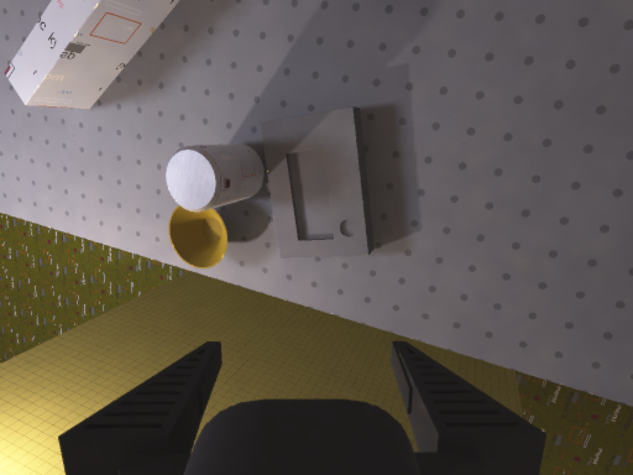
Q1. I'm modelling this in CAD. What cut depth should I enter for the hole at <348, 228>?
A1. 0.3 cm

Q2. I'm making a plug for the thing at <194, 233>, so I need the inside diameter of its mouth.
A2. 9.2 cm

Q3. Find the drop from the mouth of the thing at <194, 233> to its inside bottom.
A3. 3.4 cm

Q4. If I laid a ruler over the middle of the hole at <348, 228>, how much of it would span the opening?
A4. 2.1 cm

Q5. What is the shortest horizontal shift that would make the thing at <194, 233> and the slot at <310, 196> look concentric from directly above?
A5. 17.4 cm

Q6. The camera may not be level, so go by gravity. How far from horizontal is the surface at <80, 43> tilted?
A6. 90°

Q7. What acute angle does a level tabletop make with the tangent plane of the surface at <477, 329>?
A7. 0°

